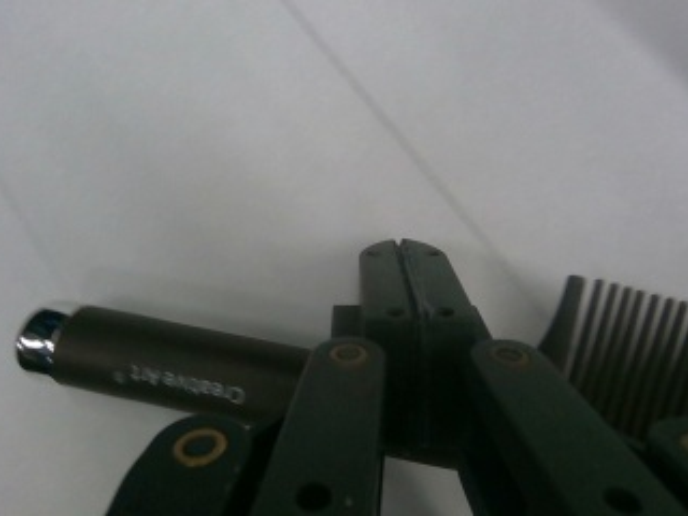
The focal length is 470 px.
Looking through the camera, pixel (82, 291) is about 12.2 cm away.
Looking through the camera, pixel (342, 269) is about 11.4 cm away.
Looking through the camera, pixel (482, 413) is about 6.5 cm away.
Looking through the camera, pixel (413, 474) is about 10.6 cm away.
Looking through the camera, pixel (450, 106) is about 11.6 cm away.
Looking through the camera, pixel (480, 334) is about 7.7 cm away.
